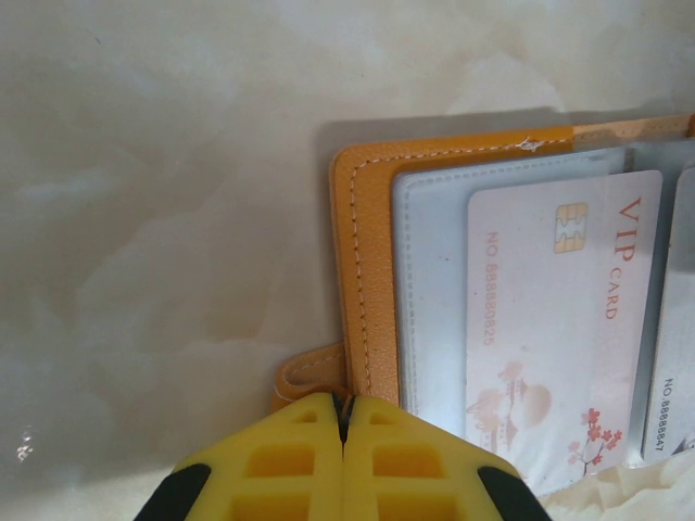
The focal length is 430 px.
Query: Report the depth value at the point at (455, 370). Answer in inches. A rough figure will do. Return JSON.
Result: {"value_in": 4}
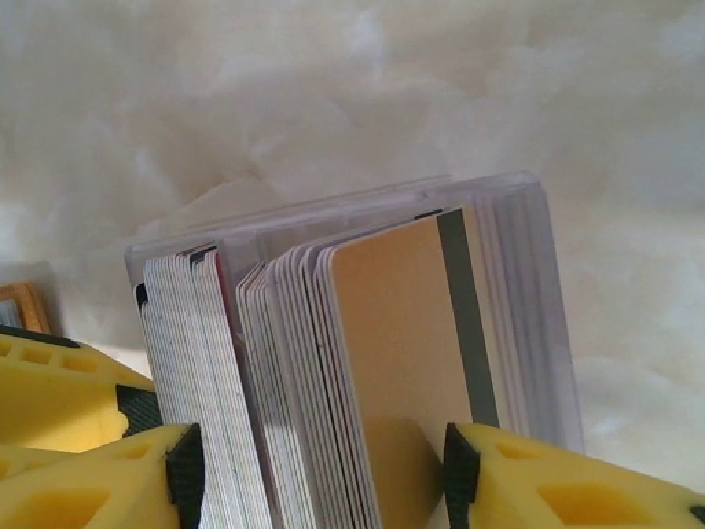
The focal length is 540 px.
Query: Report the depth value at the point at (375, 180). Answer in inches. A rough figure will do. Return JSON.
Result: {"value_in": 6}
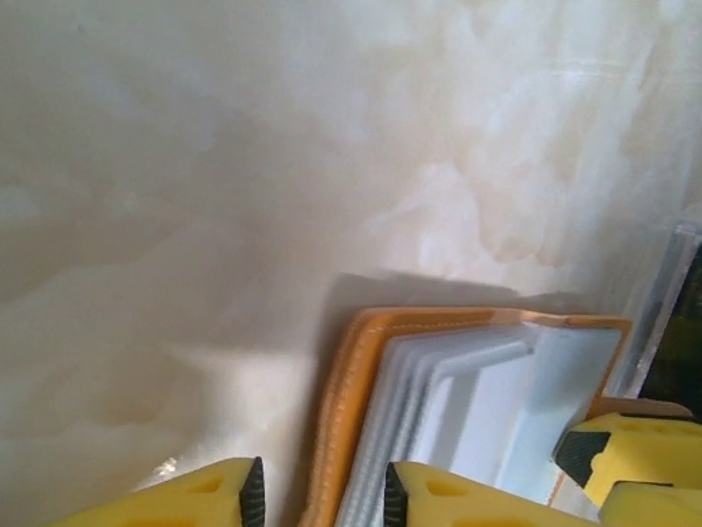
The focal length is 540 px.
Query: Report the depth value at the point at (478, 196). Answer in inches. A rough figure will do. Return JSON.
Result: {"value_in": 5}
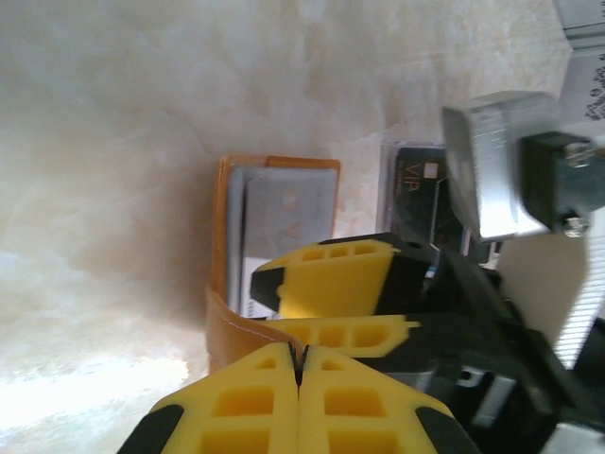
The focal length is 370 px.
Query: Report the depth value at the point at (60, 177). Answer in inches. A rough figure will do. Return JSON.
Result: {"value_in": 5}
